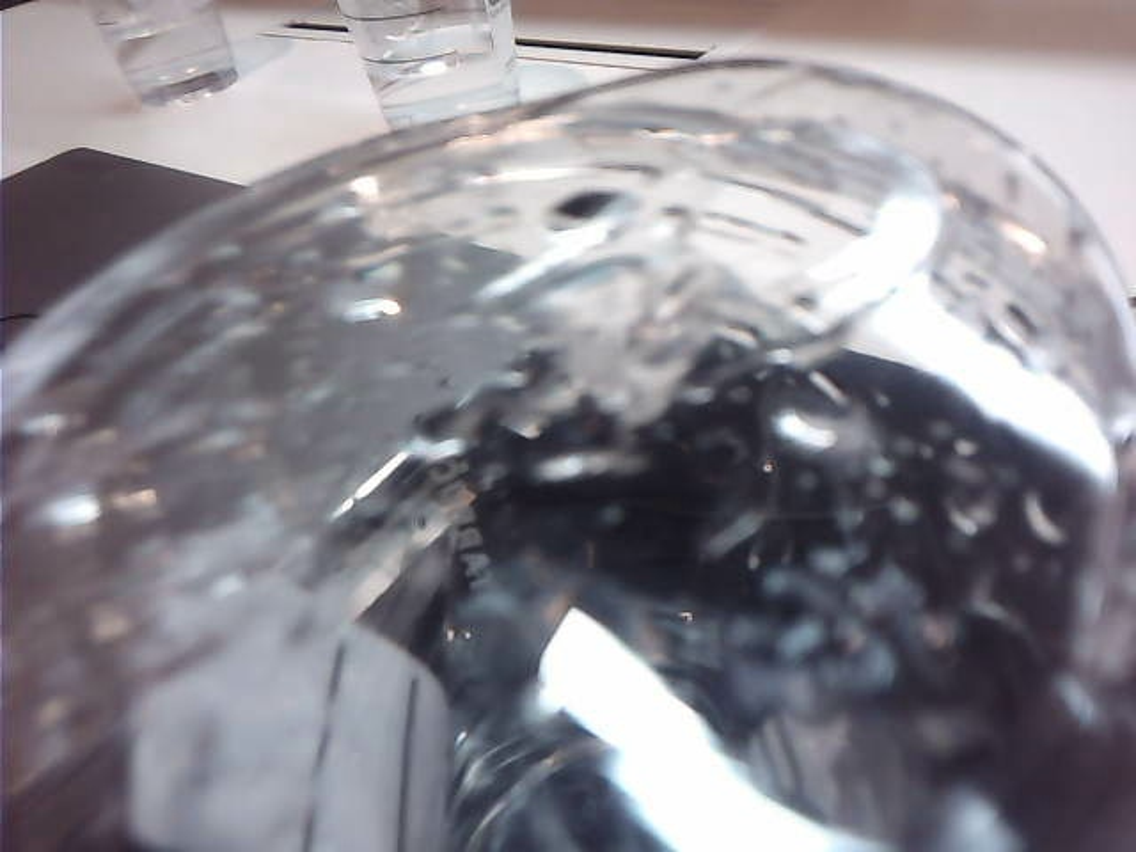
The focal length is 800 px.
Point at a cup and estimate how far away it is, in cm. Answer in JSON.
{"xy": [439, 57], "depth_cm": 34.9}
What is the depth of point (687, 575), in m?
0.171
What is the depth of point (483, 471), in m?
0.204
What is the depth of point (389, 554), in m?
0.189
